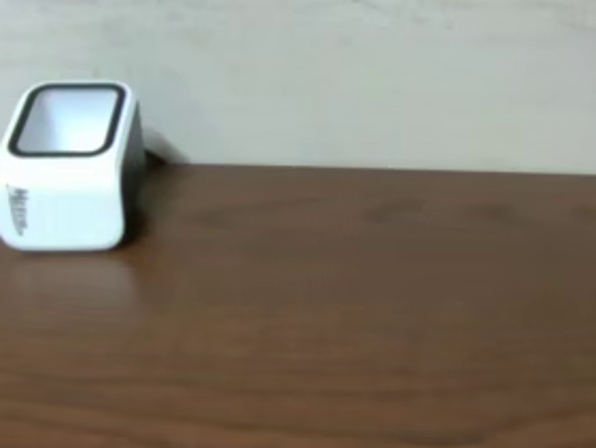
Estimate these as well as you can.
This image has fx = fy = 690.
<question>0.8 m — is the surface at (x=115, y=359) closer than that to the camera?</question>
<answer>yes</answer>
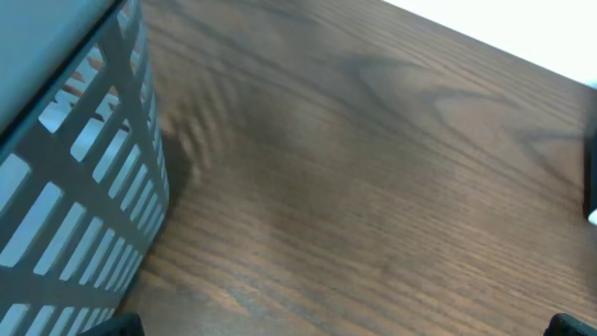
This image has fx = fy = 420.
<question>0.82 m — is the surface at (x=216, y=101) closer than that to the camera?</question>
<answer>yes</answer>
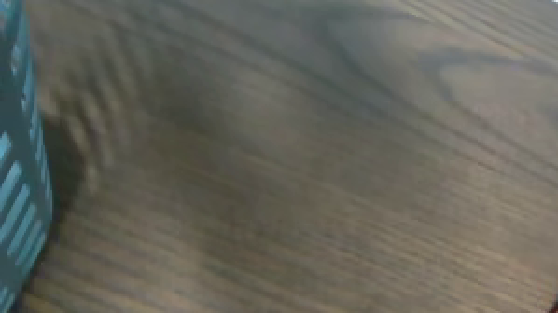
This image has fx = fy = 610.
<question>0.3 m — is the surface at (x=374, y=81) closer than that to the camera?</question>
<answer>no</answer>
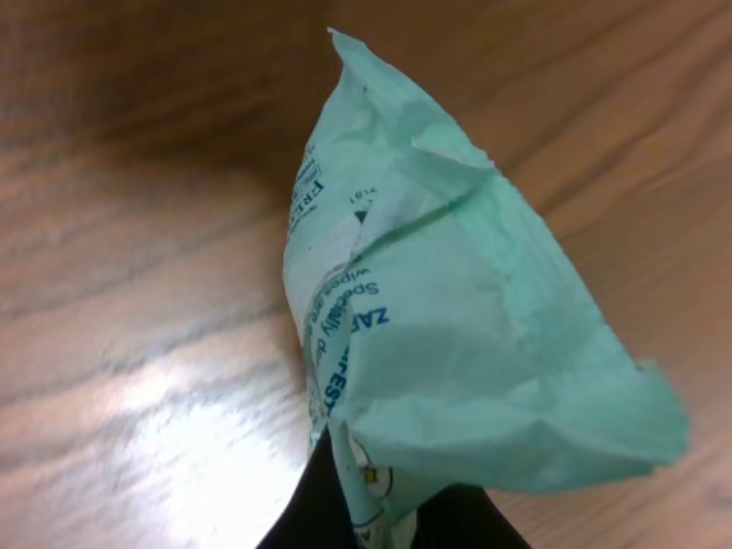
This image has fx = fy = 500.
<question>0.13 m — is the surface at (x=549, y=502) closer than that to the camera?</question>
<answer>no</answer>
